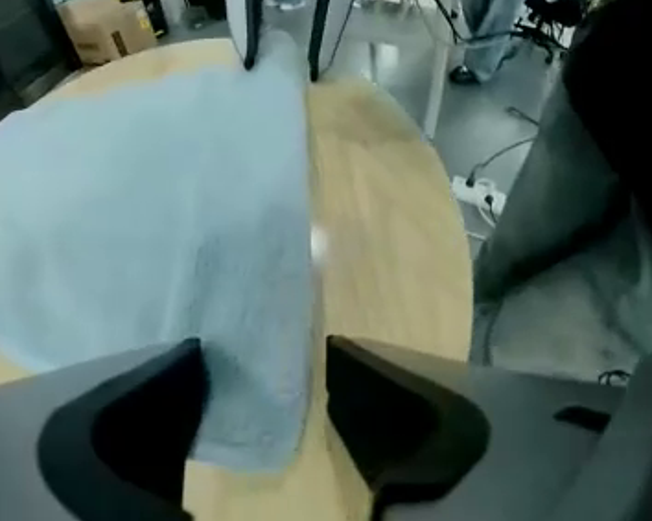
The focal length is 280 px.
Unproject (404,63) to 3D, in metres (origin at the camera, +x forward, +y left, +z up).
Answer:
(1.533, -0.570, 1.231)

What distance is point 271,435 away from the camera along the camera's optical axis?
0.100 meters

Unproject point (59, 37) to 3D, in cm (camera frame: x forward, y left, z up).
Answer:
(119.6, 226.8, 190.5)

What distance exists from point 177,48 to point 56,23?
277.4cm

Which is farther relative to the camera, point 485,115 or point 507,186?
point 485,115

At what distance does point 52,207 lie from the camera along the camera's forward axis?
14.6 centimetres

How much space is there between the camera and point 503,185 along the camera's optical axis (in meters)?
1.079

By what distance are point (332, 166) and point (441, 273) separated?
9.2 centimetres

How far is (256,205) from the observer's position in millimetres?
127

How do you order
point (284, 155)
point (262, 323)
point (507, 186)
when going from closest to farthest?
point (262, 323)
point (284, 155)
point (507, 186)

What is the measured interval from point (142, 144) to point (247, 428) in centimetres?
20.9

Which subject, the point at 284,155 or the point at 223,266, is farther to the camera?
the point at 284,155

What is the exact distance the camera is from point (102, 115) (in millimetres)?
196

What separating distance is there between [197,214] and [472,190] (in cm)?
112.6

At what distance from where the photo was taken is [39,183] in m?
0.155

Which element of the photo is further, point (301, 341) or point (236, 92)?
point (236, 92)

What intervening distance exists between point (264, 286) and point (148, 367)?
0.191ft

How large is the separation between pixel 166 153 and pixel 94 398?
0.590 feet

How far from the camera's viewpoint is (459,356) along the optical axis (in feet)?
0.445

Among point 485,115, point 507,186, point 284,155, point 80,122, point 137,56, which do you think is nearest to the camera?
point 284,155

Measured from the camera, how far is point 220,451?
3.70 inches

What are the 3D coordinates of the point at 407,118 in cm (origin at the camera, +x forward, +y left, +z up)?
(20.0, -6.8, 10.7)

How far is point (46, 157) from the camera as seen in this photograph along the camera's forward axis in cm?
16.9
